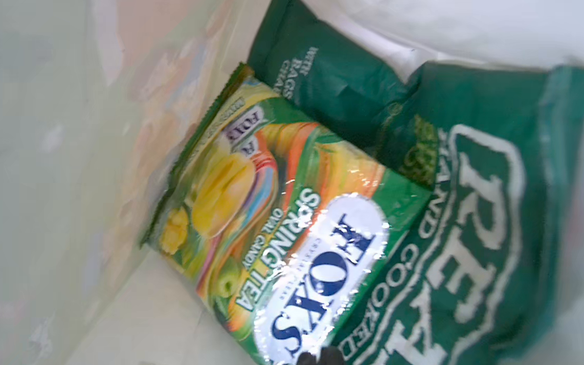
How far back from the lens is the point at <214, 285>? 21.1 centimeters
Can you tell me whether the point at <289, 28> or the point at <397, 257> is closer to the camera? the point at <397, 257>
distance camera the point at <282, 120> 20.5 centimeters
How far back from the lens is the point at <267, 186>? 20.1 centimeters
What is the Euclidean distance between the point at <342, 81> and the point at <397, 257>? 10.1 centimeters
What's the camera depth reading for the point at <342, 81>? 20.9 centimeters
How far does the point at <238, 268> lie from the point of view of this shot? 20.5 centimeters
